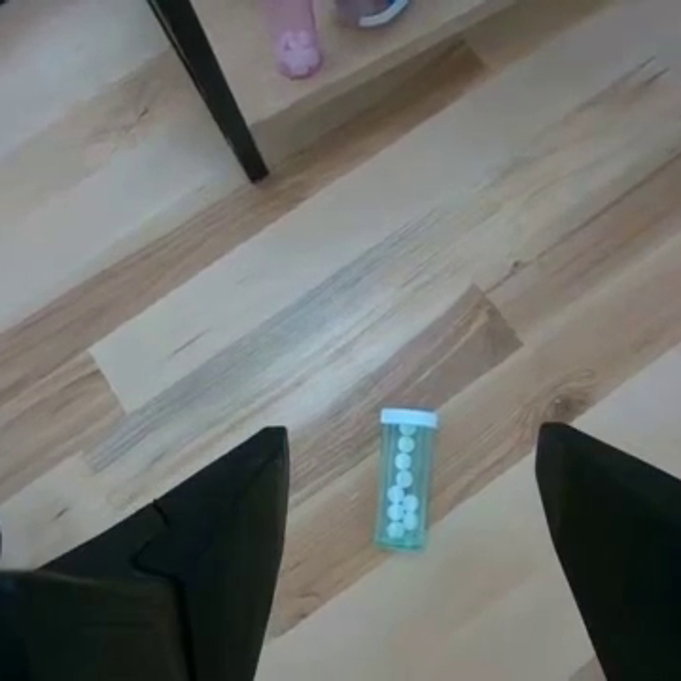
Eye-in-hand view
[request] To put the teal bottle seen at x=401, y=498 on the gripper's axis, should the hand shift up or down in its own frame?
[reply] down
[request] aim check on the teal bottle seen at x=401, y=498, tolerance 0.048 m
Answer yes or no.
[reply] no
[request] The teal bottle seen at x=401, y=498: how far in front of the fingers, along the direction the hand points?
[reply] 0.15 m
